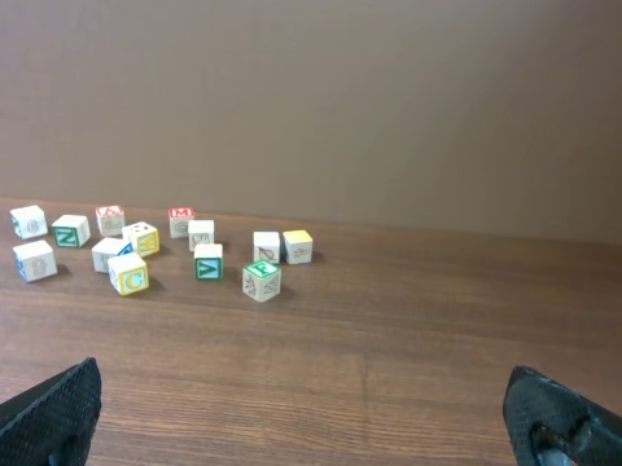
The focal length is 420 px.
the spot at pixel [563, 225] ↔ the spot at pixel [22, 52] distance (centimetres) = 80.7
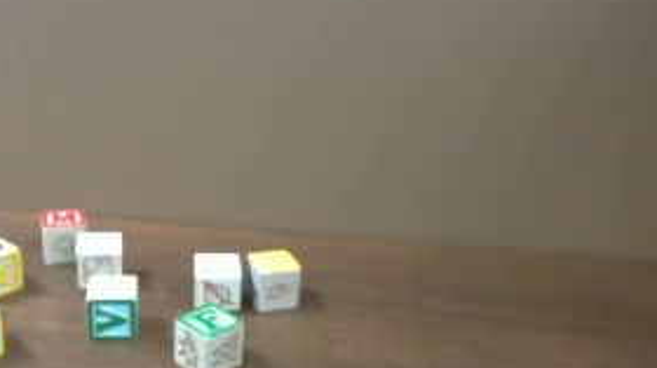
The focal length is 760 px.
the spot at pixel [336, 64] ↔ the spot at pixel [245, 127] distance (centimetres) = 8.7
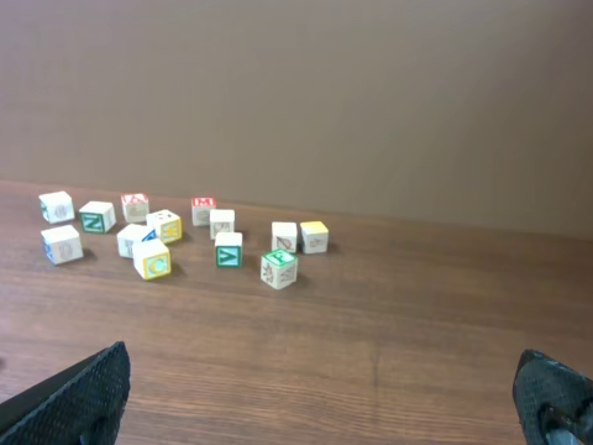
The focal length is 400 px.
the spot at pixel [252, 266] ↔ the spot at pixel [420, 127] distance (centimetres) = 31.5
